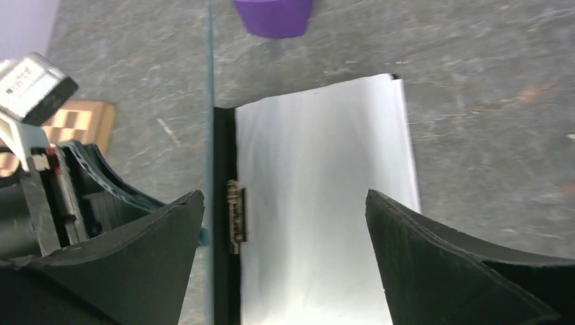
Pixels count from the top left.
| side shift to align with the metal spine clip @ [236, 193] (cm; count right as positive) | -6.6 |
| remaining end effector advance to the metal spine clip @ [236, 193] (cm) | 13.8 |
